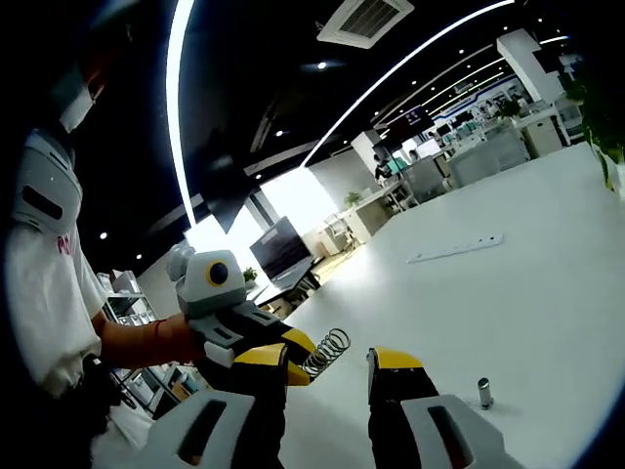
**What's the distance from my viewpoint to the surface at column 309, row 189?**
524.4 centimetres.

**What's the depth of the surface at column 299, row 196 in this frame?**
507.5 centimetres.

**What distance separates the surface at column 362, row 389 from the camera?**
26.9 centimetres.

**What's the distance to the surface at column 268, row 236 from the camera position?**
104.2 centimetres.

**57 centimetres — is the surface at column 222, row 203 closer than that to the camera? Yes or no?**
No.

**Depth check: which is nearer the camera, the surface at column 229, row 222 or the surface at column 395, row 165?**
The surface at column 229, row 222.

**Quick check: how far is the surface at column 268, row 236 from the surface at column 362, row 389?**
89.5 centimetres.

